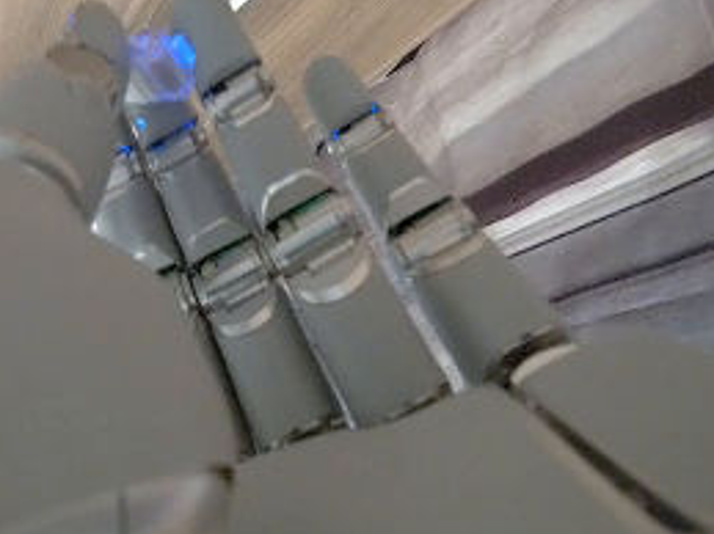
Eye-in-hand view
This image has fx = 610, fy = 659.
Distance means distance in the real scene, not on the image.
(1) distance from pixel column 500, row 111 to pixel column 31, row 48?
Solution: ~43.2 cm
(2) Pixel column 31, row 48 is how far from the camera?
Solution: ~44.8 cm
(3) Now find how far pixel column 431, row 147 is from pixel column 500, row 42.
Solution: ~11.7 cm
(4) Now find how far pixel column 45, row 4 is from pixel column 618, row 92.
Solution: ~45.4 cm
